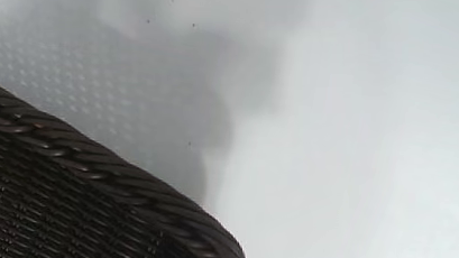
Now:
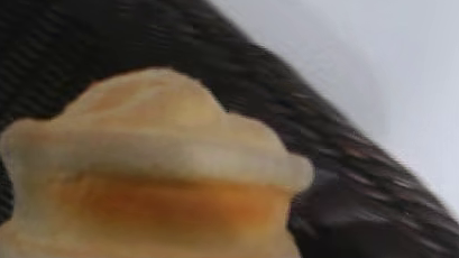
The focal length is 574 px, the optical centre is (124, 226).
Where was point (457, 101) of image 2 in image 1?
[215, 95]
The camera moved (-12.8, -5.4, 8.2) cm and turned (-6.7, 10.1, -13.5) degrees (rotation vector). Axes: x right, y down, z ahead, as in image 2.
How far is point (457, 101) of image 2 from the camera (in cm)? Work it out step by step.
Match in image 1: (215, 95)
Lens distortion: too large to triangulate
Depth by eye: about 25.1 cm
